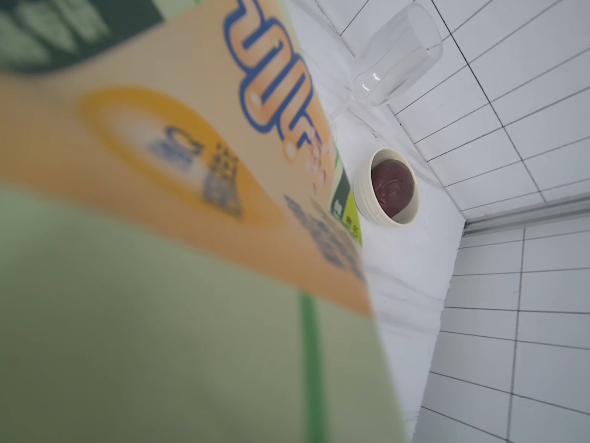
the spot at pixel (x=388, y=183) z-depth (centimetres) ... 35.1
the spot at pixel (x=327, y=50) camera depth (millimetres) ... 449
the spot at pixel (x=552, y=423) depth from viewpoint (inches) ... 13.3
